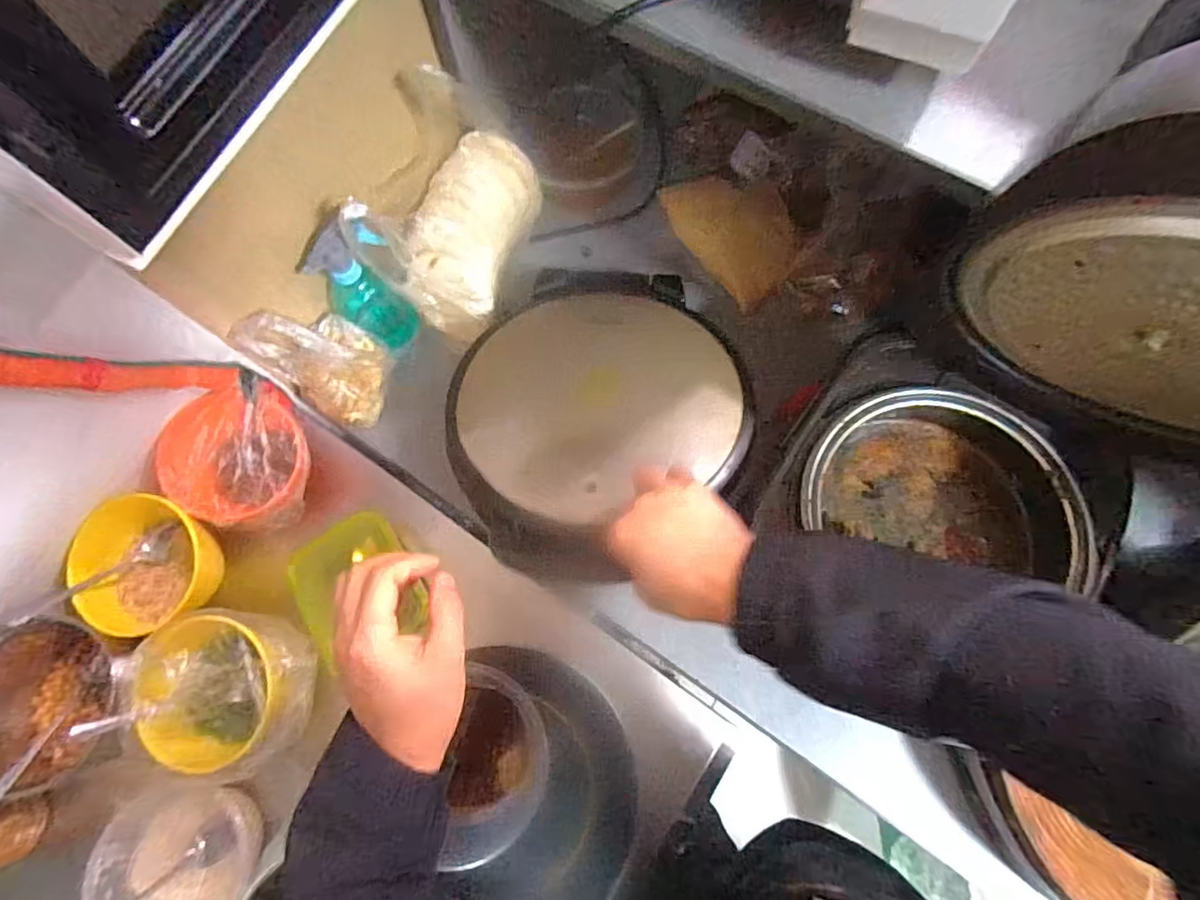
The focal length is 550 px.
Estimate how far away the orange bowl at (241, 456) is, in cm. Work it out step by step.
Edges: (152, 456), (311, 456)
True span: about 18.0 cm
Span in pixels = 311 - 152 = 159 px
Depth = focal length * true span / span in pixels = 550 * 18.0 / 159 = 62.3 cm
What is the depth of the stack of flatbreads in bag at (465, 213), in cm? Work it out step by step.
Edges: (510, 140), (432, 303)
True span: about 21.9 cm
Span in pixels = sqrt((510 - 432)^2 + (303 - 140)^2) = 181 px
Depth = focal length * true span / span in pixels = 550 * 21.9 / 181 = 66.5 cm
